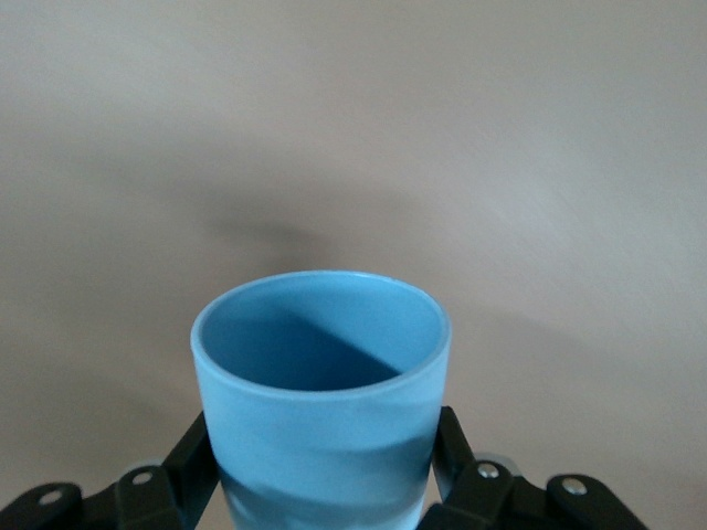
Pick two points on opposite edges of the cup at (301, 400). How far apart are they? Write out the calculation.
Actual span: about 6.7 cm
Edges: (202, 400), (441, 400)
Apparent span = 441 - 202 = 239 px
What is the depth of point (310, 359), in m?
0.171
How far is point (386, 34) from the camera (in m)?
0.246
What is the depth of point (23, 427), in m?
0.323
